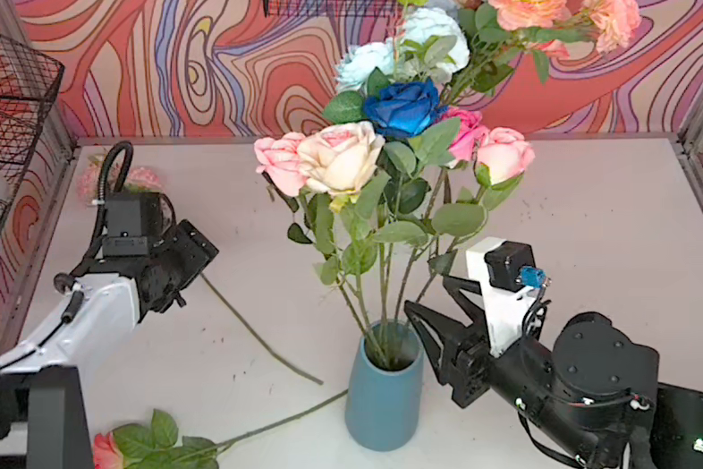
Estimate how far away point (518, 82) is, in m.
1.19
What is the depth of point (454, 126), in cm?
59.7
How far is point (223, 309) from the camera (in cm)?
99.9
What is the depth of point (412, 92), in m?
0.59
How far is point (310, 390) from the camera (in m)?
0.92
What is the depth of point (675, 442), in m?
0.47
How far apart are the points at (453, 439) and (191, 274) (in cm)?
41.2
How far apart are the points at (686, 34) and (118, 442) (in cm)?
110.2
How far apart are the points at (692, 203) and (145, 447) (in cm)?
96.8
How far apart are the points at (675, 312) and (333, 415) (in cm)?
55.7
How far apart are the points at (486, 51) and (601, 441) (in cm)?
44.9
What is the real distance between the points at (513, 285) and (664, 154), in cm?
89.3
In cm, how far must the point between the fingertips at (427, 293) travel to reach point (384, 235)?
6.9
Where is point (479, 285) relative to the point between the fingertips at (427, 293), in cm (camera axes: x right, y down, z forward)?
3.1, -1.9, -10.1
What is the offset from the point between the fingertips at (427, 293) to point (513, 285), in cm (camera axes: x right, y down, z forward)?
5.3, -2.3, -12.3
